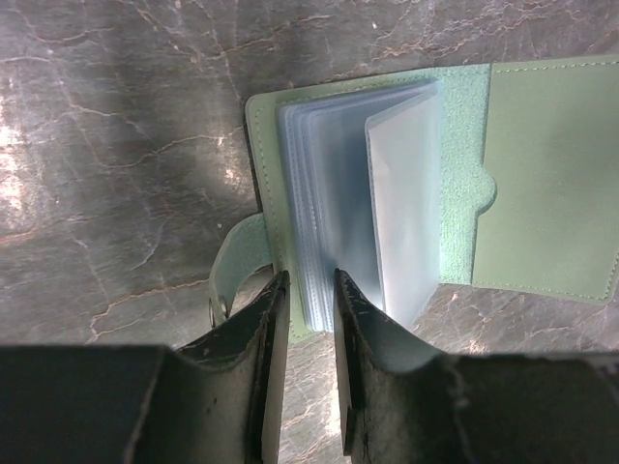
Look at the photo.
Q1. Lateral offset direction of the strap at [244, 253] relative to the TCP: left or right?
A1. left

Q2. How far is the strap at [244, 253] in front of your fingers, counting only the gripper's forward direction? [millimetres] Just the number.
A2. 5

